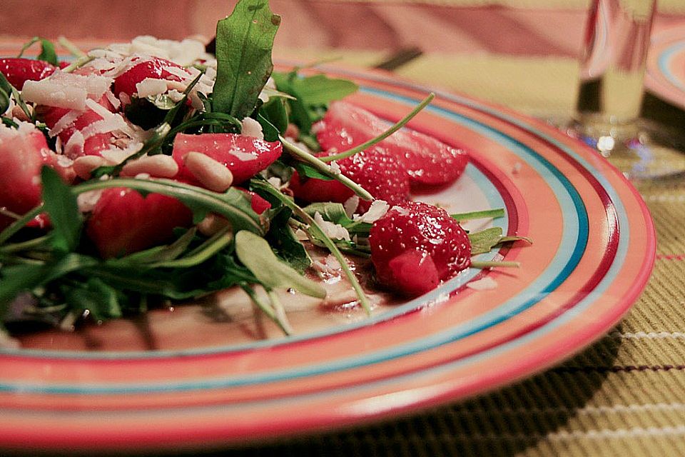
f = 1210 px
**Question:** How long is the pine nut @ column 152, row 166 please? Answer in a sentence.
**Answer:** My estimate is 0.5 inches.

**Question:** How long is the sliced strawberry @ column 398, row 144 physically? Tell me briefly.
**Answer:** Roughly 1.8 inches at its longest.

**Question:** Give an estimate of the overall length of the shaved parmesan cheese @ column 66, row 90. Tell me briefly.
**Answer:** Roughly 0.9 inches.

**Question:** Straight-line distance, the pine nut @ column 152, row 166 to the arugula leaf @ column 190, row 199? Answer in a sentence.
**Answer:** I'd say 0.5 inches.

